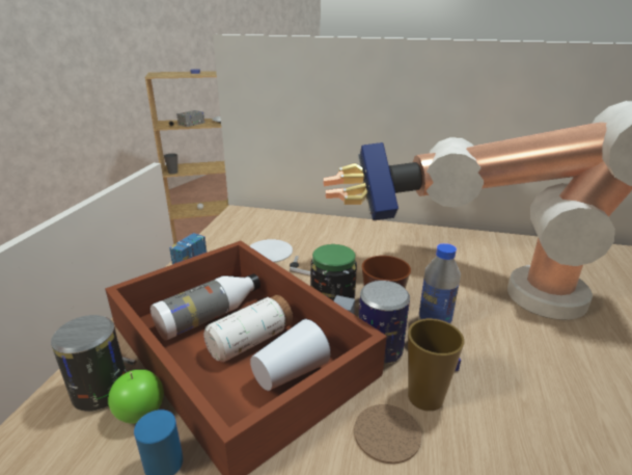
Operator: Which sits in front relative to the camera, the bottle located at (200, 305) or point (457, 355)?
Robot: Point (457, 355)
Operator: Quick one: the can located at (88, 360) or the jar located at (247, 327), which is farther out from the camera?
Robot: The jar
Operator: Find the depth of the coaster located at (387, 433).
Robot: 55.1 centimetres
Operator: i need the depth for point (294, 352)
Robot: 59.7 centimetres
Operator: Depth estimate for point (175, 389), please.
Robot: 55.0 centimetres
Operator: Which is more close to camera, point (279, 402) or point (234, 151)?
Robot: Point (279, 402)
